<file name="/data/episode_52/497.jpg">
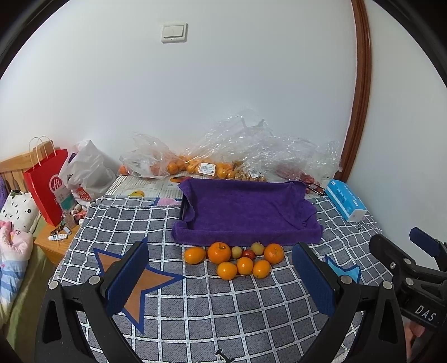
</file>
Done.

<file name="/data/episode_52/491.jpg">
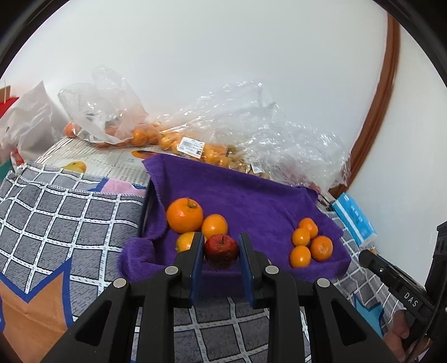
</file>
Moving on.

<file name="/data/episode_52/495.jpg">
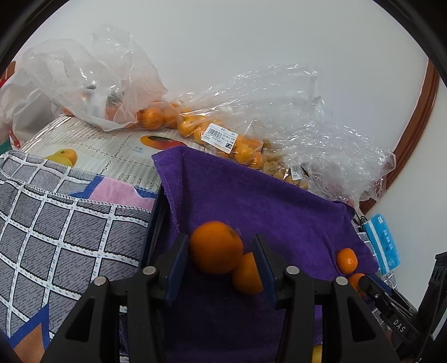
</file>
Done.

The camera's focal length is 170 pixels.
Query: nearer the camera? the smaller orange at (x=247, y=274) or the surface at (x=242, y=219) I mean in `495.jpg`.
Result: smaller orange at (x=247, y=274)
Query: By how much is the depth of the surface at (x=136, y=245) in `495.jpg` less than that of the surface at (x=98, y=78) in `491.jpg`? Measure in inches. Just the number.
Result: 1.9
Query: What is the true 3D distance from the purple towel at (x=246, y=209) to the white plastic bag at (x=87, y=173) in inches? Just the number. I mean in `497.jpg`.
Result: 22.5
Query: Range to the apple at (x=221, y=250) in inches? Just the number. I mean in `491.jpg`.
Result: 4.0
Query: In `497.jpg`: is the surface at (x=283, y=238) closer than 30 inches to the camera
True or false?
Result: true
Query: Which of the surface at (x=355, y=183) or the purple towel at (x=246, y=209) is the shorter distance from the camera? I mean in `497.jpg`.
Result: purple towel at (x=246, y=209)
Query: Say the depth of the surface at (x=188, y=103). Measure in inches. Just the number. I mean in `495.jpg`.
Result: 11.2
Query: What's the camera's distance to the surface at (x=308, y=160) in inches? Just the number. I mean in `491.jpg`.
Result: 14.9
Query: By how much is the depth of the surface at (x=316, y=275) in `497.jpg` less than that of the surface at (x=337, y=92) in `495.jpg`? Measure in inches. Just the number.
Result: 9.0
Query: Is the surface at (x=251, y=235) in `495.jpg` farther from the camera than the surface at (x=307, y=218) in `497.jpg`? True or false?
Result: false
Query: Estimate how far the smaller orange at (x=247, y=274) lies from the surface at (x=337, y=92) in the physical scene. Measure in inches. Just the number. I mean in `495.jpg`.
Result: 17.9
